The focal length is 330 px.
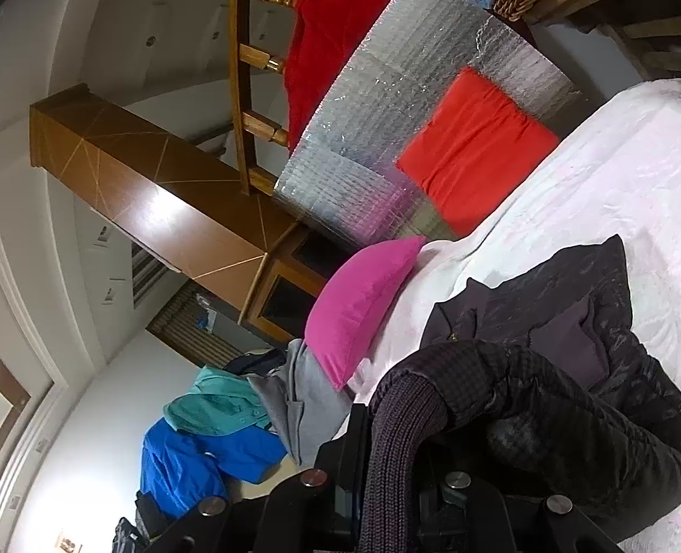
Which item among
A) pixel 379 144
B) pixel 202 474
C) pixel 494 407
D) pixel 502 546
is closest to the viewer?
pixel 502 546

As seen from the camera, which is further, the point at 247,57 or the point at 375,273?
the point at 247,57

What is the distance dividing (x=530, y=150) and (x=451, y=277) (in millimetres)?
369

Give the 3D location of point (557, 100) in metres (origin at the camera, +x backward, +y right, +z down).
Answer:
(-0.682, 0.569, -0.523)

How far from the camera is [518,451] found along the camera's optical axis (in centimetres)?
10.2

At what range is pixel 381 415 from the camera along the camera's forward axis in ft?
0.29

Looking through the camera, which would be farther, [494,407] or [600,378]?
[600,378]

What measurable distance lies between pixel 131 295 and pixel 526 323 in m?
4.26

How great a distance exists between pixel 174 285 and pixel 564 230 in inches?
185.95

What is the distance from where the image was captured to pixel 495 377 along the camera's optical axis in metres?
0.10

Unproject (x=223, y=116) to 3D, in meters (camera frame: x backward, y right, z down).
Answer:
(-2.408, -0.991, -1.339)

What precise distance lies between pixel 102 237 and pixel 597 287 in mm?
3592

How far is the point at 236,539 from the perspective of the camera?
5.9cm

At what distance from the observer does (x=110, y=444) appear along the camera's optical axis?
2.75 metres

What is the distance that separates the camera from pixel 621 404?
0.521 ft

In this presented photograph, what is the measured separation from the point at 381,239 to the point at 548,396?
112.5 centimetres

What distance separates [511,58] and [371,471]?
983 millimetres

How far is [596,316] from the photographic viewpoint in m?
0.23

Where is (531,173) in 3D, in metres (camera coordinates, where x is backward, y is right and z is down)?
(-0.660, 0.434, -0.259)

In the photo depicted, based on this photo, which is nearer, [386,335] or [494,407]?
[494,407]

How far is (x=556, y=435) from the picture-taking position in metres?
0.10

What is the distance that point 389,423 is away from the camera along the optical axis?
0.09 metres

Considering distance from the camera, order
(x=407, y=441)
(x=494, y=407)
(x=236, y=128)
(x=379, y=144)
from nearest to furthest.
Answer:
(x=407, y=441)
(x=494, y=407)
(x=379, y=144)
(x=236, y=128)
